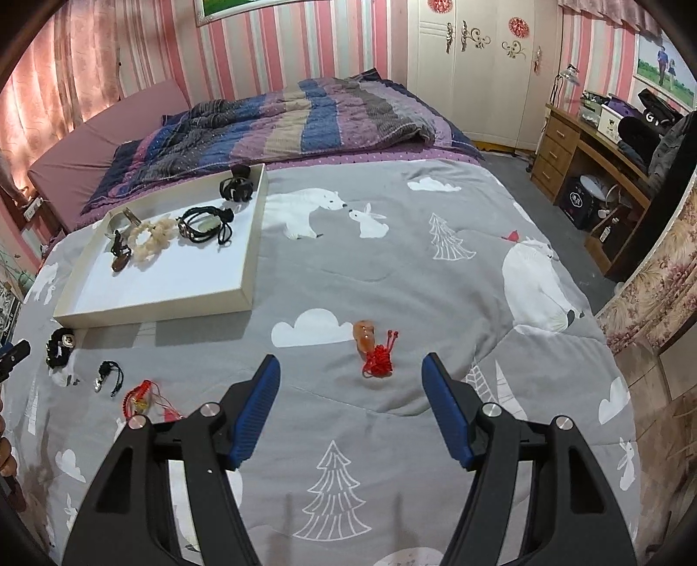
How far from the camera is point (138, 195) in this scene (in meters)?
0.969

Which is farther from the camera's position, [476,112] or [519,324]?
[476,112]

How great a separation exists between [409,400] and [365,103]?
1.604 metres

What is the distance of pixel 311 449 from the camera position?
0.547ft

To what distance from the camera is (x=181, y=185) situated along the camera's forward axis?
347 mm

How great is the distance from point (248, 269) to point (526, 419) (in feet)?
0.933

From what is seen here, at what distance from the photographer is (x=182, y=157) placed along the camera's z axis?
1048 millimetres

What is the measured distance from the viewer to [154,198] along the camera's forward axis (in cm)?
34.5

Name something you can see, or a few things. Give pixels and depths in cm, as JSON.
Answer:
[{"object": "red-corded pendant", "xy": [375, 352], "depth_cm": 20.4}]

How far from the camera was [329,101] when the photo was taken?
1400 mm

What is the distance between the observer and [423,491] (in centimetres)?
14.3

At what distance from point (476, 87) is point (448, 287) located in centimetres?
248.4

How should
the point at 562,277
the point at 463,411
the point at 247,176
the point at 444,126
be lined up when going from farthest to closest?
1. the point at 444,126
2. the point at 247,176
3. the point at 562,277
4. the point at 463,411

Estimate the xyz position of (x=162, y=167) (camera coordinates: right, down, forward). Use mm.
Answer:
(-932, -590, 1006)

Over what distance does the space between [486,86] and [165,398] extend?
9.061ft

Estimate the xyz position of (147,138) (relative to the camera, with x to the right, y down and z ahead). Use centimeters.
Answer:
(-130.5, -95.4, 116.1)

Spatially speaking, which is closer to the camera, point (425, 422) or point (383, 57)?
point (425, 422)

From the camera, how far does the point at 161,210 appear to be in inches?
13.97
